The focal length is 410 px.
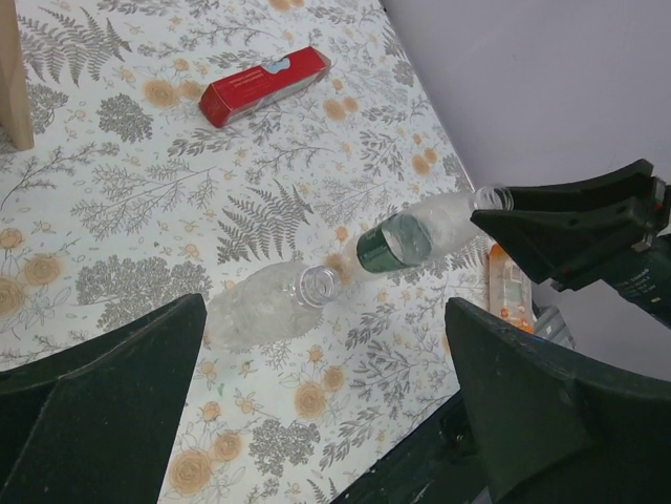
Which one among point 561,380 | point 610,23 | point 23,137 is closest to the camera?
point 561,380

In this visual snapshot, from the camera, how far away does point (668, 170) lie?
23.43 inches

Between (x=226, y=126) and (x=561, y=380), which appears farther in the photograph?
(x=226, y=126)

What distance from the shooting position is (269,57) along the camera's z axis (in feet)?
2.005

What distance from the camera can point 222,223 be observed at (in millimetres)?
491

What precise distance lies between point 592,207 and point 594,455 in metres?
0.310

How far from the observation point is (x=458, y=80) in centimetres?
78.4

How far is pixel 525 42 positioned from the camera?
0.680m

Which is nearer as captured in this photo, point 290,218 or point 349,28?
point 290,218

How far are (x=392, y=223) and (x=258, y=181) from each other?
19.9 cm

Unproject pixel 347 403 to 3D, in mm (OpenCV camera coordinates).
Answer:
(25, 182, 505)

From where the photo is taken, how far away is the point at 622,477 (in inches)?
2.54

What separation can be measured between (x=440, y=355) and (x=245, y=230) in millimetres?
338

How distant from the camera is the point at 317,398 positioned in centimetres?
48.6

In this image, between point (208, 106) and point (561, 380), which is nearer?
point (561, 380)

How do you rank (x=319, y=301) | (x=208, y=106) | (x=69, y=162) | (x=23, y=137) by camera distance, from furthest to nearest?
1. (x=208, y=106)
2. (x=69, y=162)
3. (x=23, y=137)
4. (x=319, y=301)

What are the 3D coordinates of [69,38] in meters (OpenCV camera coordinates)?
(-0.293, -0.247, 0.462)

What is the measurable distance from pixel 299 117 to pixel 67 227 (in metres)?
0.344

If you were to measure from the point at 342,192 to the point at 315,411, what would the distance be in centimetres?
30.3

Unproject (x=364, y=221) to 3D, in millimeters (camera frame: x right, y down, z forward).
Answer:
(55, -51, 609)

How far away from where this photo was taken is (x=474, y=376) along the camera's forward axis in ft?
0.399

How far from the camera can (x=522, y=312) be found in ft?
2.141

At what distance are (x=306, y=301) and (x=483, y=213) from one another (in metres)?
0.175
